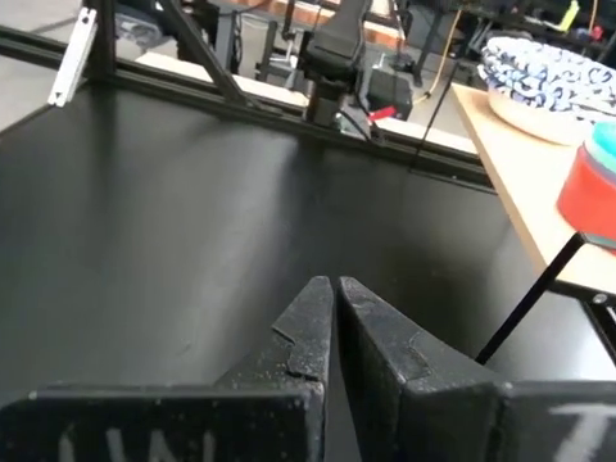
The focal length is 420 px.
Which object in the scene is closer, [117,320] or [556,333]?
[117,320]

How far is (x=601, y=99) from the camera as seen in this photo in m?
0.411

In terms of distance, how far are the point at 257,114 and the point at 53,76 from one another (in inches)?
13.00

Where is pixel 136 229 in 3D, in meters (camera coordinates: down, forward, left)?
(-0.002, 0.429, 0.177)

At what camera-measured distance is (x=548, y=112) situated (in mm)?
434

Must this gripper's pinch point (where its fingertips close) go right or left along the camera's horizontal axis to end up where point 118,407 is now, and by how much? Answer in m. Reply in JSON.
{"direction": "left", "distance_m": 0.025}

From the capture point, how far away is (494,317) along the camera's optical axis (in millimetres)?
453

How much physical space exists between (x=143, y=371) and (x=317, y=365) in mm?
291

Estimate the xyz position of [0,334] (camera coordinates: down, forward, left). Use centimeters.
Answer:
(7.8, 30.7, 23.1)

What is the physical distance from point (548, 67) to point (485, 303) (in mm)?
261

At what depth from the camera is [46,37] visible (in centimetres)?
71.6

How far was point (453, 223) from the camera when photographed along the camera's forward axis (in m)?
0.585

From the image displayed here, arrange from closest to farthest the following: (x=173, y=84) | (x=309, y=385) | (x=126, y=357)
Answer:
(x=309, y=385) → (x=126, y=357) → (x=173, y=84)

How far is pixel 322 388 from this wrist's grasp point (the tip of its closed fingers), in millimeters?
50

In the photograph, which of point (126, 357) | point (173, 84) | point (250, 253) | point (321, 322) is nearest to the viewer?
point (321, 322)

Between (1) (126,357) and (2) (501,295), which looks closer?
(1) (126,357)

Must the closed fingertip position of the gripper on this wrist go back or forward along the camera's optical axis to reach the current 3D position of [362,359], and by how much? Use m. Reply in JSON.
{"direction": "back", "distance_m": 0.029}

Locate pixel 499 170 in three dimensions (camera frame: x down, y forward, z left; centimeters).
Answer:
(-5.6, 38.6, -17.7)

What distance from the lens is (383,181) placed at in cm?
63.6

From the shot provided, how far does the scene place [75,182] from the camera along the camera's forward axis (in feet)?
1.522

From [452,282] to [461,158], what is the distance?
1.072 feet

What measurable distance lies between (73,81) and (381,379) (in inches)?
27.68

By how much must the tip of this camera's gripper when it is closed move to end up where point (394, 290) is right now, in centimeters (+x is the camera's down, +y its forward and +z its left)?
(4.5, 33.9, -8.3)

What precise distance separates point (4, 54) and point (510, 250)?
0.853 meters

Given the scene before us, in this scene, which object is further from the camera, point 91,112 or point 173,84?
point 173,84

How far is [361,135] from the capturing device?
0.705m

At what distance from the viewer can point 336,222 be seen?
521 mm
